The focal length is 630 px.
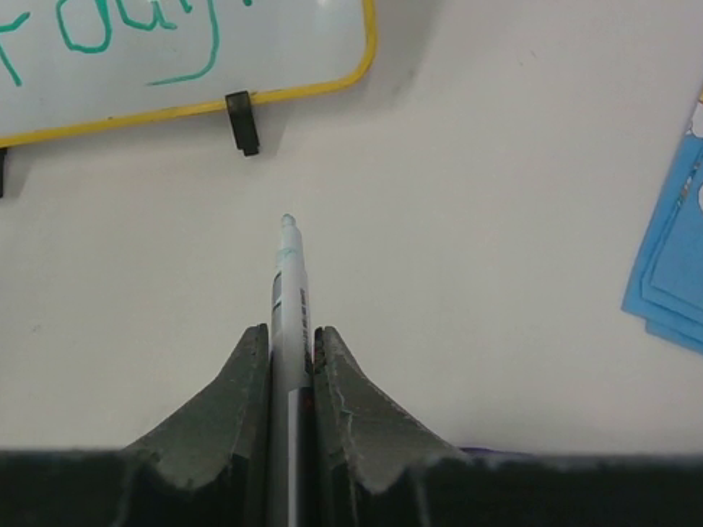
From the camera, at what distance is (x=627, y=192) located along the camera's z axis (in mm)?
354

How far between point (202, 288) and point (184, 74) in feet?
0.384

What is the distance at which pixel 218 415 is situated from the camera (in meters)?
0.089

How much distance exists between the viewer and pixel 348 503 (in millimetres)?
62

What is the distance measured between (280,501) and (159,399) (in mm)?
228

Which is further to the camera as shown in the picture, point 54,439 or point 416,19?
point 416,19

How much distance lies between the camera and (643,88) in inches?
15.12

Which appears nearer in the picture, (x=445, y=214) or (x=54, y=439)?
(x=54, y=439)

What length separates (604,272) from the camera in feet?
1.094

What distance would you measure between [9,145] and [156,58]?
0.101m

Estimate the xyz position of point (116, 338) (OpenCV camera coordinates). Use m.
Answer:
(-0.123, 0.039, 0.317)

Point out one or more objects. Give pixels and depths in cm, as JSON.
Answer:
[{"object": "marker pen", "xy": [285, 266], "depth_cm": 17.8}]

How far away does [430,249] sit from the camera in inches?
13.35

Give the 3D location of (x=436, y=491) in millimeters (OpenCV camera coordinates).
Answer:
(5, 13, 37)

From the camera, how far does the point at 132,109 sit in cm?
33.9

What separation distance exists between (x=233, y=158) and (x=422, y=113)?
0.116m

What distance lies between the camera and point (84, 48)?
322 mm

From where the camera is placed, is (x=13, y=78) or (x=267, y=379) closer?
(x=267, y=379)
